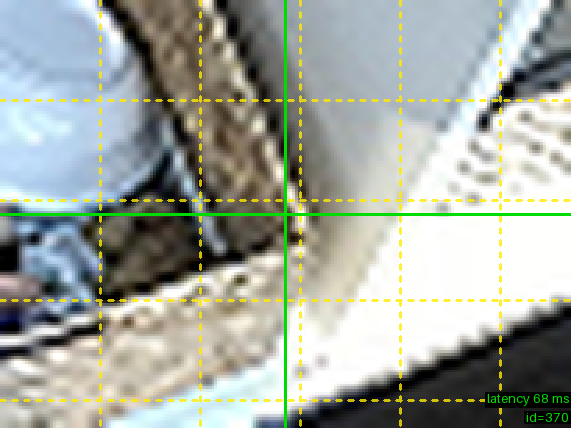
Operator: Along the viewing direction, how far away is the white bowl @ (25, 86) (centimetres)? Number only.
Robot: 62.2
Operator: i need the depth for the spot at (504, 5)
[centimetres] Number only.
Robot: 33.8
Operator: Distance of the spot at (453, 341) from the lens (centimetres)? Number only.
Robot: 73.8
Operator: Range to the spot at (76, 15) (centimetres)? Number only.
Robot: 66.4
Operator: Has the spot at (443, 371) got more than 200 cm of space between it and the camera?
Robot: nope
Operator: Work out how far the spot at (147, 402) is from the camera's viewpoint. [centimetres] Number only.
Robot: 63.0
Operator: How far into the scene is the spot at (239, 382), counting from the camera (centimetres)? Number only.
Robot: 67.1
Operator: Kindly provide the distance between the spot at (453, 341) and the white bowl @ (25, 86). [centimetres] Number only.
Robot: 37.4
